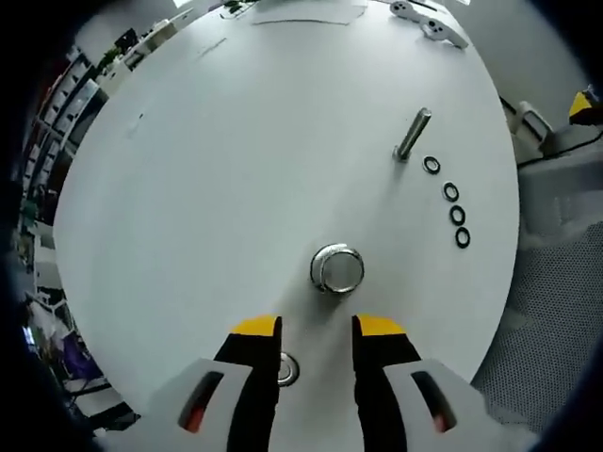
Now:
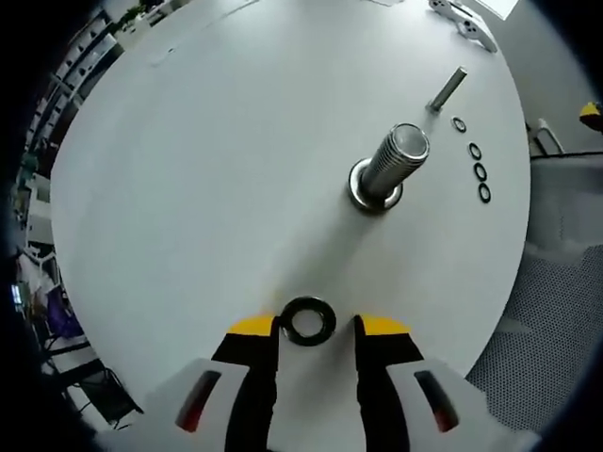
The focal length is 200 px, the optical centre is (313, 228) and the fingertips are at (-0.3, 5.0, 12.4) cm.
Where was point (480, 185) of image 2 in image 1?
[457, 230]
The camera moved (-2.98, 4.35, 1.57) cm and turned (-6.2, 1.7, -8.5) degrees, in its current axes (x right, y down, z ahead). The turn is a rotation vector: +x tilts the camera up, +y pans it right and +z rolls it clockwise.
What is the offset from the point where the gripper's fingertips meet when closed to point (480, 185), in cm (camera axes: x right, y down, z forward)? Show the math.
Same point in image 1: (457, 230)
Lens distortion: too large to triangulate
Depth ≈ 13.5 cm
Right of the camera ≈ 15.5 cm
Down from the camera ≈ -4.1 cm
From the fingertips = (right, down, depth) - fingertips = (15.5, -4.1, 13.5) - (-0.3, 5.0, 12.4) = (15.8, -9.1, 1.1) cm
Between the fingers? no
